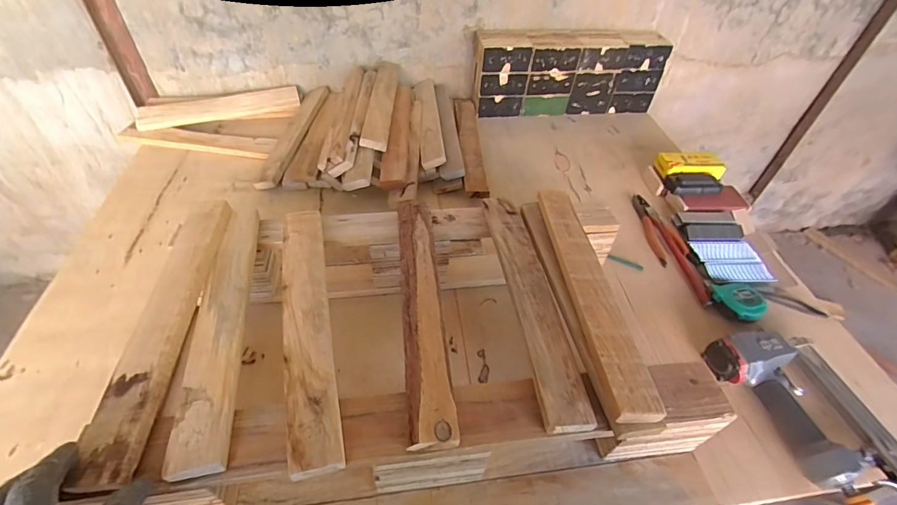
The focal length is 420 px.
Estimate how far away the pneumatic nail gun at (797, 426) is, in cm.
54.6
